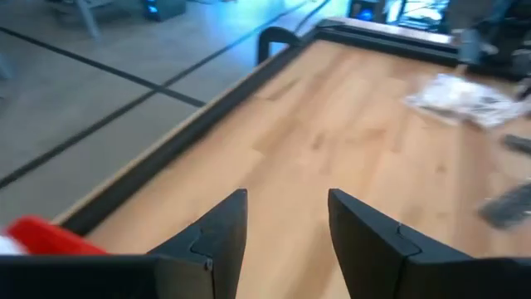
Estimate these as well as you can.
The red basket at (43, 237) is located 222 mm from the end effector's fingertips.
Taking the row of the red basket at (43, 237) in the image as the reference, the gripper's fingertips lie above it.
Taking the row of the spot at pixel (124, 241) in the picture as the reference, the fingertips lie above it.
